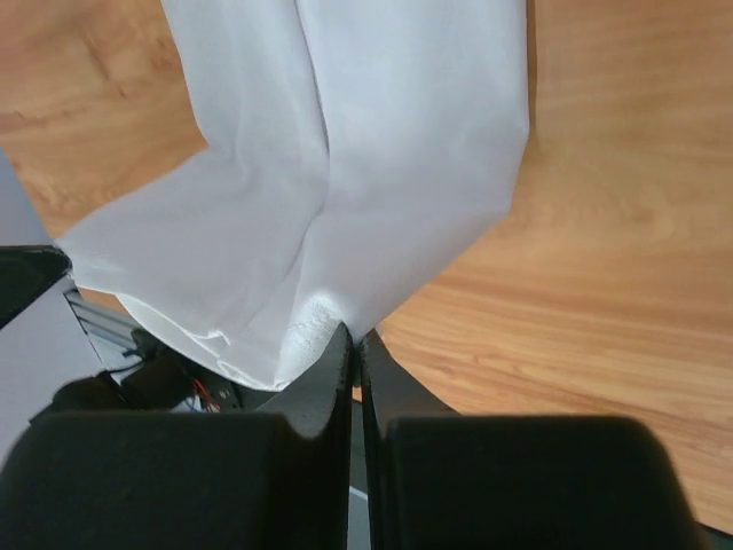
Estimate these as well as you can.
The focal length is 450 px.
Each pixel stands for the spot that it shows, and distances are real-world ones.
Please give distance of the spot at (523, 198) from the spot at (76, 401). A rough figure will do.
Just about 18 in.
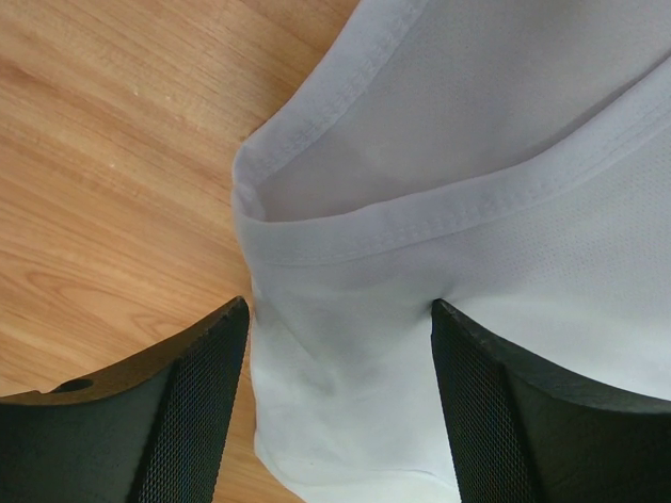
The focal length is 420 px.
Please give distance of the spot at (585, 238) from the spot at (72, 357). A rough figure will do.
Just about 9 in.
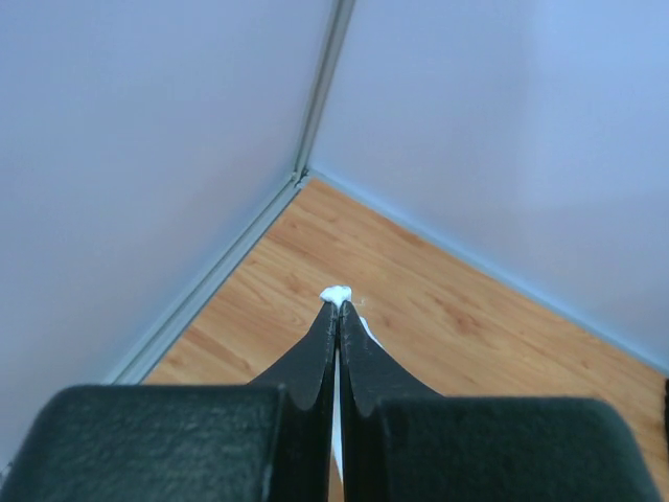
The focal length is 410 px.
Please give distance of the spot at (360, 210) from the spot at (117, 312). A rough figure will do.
Just about 21 in.
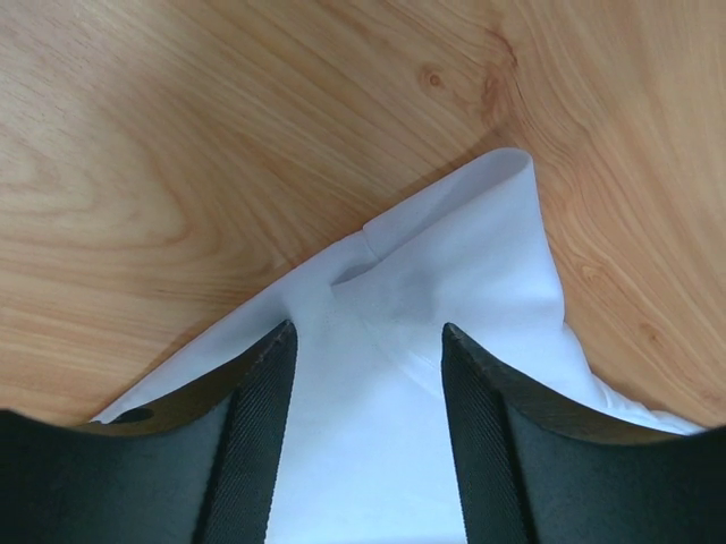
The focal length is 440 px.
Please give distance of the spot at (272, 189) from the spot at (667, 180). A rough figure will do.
Just about 6 in.
